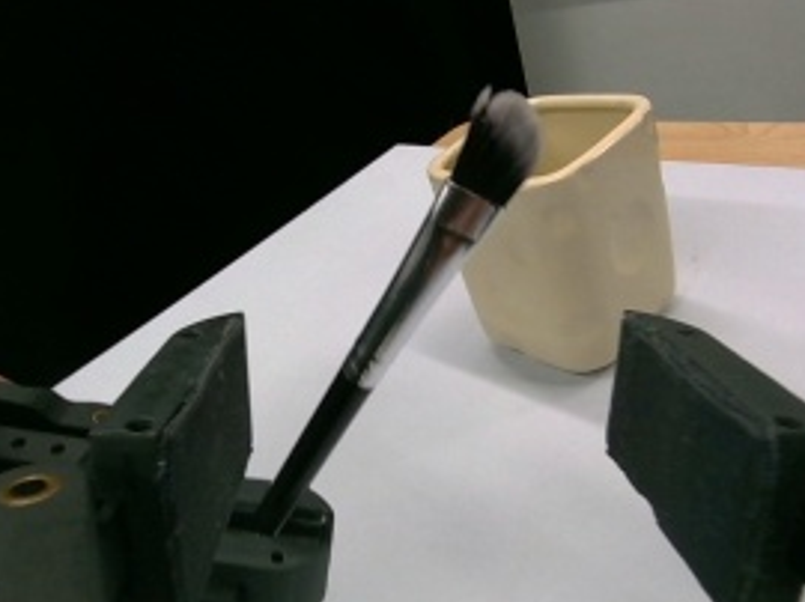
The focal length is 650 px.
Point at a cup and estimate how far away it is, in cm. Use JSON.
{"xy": [570, 263], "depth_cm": 26.5}
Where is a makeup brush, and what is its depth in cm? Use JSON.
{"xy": [496, 162], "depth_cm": 9.1}
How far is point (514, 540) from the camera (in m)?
0.25
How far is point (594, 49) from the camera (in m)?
1.47
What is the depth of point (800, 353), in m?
0.27
